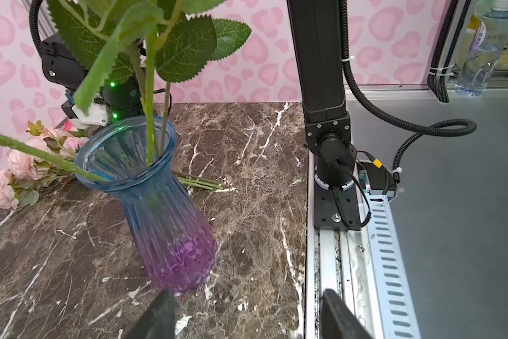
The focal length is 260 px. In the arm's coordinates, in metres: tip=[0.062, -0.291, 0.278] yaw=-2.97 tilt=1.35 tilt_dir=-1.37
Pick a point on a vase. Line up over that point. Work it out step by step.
Vase: pixel (172, 234)
Where the gripper would land: below the image
Offset right in the image ≈ -0.107 m
Offset up in the image ≈ 0.140 m
Image right, in the arm's axes = (cos(yaw), sin(yaw)) = (cos(-2.97), sin(-2.97)) = (-0.985, -0.171)
Image up, in the arm's axes = (-sin(yaw), cos(yaw)) = (0.171, -0.985)
Move = offset right · image right + offset up · image up = -0.107 · (-0.985, -0.171) + 0.140 · (0.171, -0.985) = (0.129, -0.120) m
New position = tip + move = (0.062, -0.291) + (0.129, -0.120) = (0.191, -0.411) m
Length of the move = √(0.129² + (-0.120)²) = 0.176 m
Lined up before moving (within 0.02 m)? 0.176 ≥ 0.02, so no
